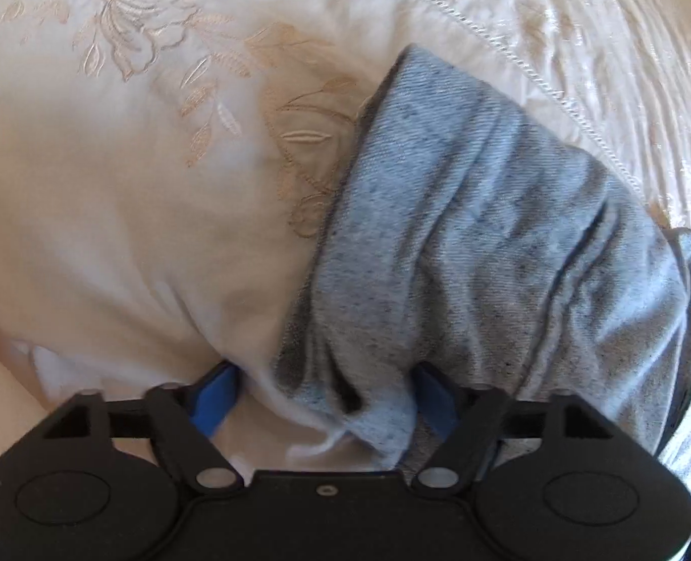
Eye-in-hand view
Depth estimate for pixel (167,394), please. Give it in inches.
Somewhere near 3.5 in.
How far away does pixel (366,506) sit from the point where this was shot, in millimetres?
52 mm, roughly.
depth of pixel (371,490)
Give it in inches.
It's roughly 2.2 in from the lens.
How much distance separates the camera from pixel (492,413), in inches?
3.2 in.
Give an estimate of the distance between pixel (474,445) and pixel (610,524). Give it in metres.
0.034 m
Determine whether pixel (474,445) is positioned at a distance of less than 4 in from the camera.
yes
